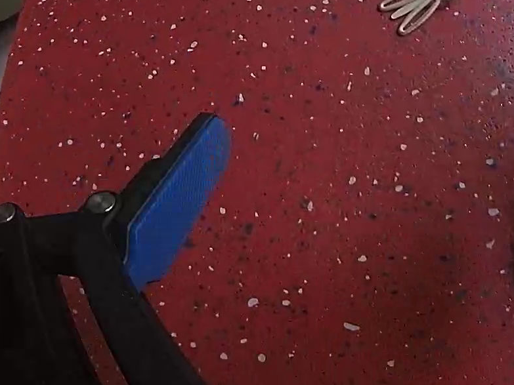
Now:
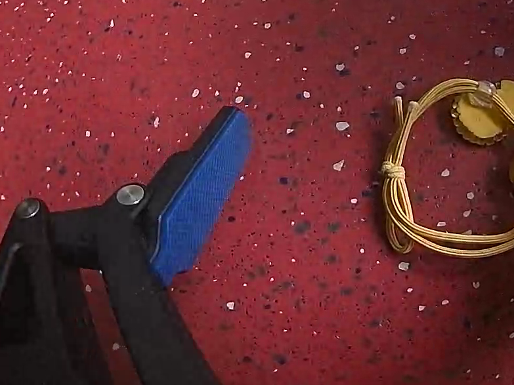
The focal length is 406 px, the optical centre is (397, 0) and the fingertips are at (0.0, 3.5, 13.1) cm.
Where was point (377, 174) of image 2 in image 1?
out of view
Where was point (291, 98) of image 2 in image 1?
[448, 188]
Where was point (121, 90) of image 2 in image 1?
[263, 170]
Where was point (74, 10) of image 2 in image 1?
[186, 73]
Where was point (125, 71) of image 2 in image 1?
[265, 151]
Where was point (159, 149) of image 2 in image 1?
[316, 231]
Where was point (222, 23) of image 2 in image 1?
[374, 114]
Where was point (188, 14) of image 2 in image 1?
[334, 100]
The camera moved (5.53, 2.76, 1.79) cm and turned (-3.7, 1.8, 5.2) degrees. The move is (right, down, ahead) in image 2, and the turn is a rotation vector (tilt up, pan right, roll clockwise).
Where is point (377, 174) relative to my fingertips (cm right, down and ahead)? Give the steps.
Same point in image 1: out of view, so can't triangulate
Depth by eye ≈ 11.3 cm
Right of the camera ≈ -0.6 cm
Down from the camera ≈ 5.2 cm
From the fingertips = (right, down, depth) - fingertips = (-0.6, 5.2, 11.3) - (0.0, 3.5, 13.1) = (-0.6, 1.7, -1.8) cm
Between the fingers? maybe
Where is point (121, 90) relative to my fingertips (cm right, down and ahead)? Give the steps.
Same point in image 1: (263, 170)
Lens distortion: too large to triangulate
Depth by eye ≈ 12.8 cm
Right of the camera ≈ -10.7 cm
Down from the camera ≈ 3.5 cm
From the fingertips = (right, down, depth) - fingertips = (-10.7, 3.5, 12.8) - (0.0, 3.5, 13.1) = (-10.7, 0.0, -0.3) cm
Between the fingers? no
